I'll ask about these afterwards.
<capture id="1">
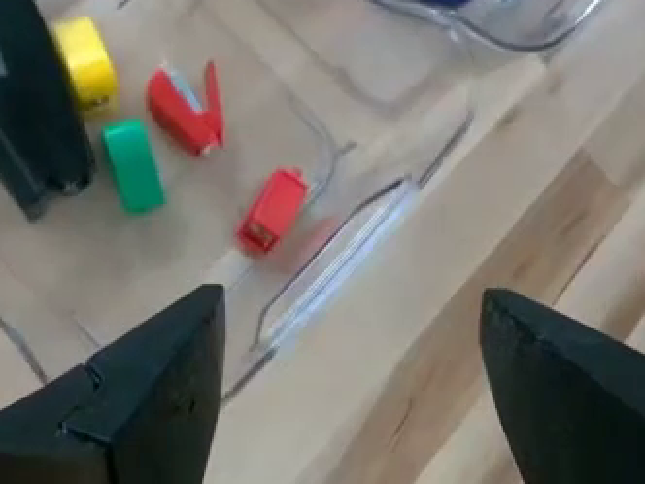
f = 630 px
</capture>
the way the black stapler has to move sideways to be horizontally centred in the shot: right.
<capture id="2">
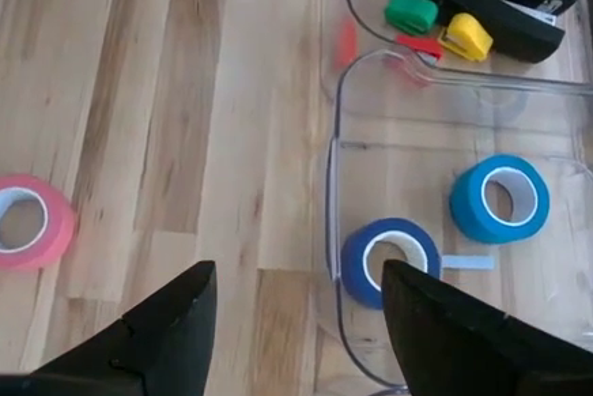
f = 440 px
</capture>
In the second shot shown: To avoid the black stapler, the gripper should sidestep left.
